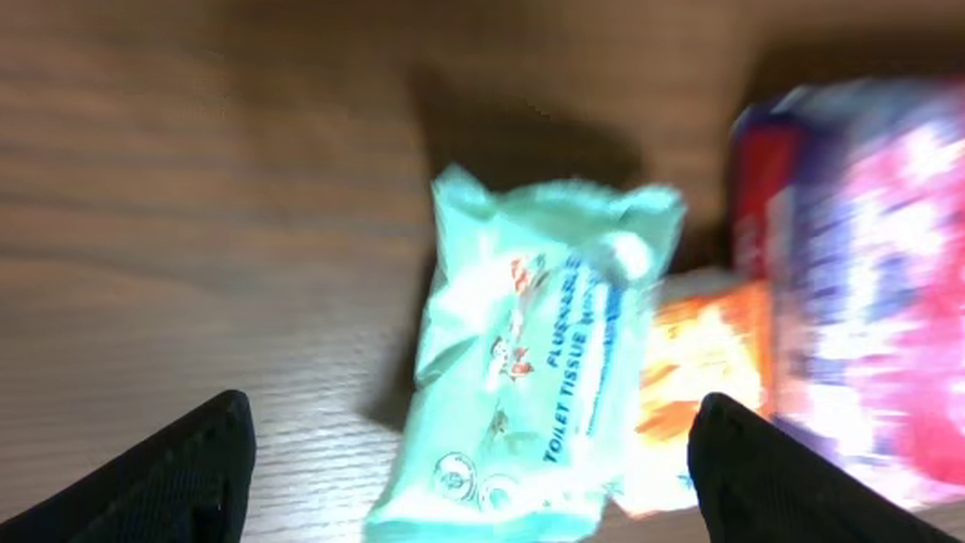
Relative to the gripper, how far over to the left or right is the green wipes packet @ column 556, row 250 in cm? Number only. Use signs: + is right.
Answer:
2.4
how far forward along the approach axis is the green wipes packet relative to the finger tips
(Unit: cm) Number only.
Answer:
6.4
